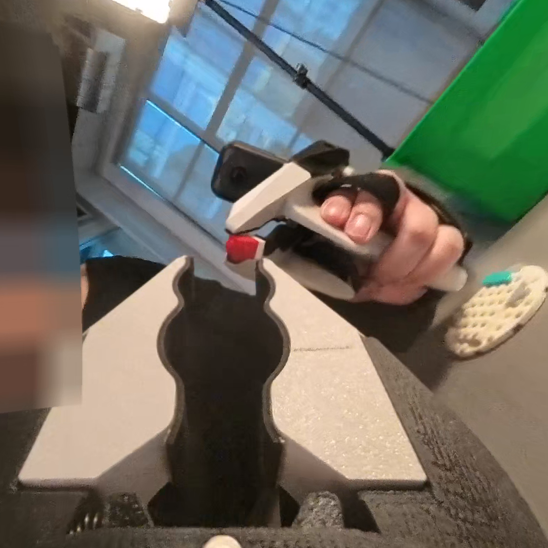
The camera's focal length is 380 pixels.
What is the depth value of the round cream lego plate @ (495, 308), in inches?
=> Depth: 9 in.
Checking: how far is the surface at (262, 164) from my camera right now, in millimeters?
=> Approximately 293 mm.
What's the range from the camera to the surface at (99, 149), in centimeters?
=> Its depth is about 358 cm.
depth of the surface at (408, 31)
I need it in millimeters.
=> The depth is 2593 mm.
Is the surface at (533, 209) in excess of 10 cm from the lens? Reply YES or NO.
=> YES
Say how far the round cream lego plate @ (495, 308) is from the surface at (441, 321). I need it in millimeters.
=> Around 63 mm, point to point.
